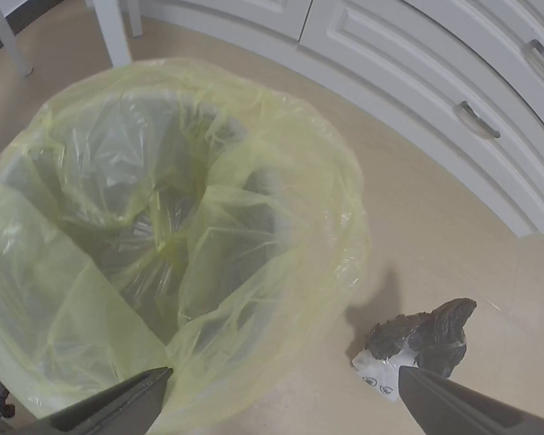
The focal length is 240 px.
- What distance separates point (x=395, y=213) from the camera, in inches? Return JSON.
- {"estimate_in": 18.2}
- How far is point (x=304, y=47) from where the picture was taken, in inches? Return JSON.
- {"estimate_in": 19.2}
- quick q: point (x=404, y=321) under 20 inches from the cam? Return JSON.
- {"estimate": true}
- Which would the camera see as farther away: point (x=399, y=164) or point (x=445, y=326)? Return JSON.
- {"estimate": "point (x=399, y=164)"}
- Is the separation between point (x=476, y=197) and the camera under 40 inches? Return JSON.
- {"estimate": true}
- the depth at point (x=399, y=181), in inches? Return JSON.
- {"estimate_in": 19.4}
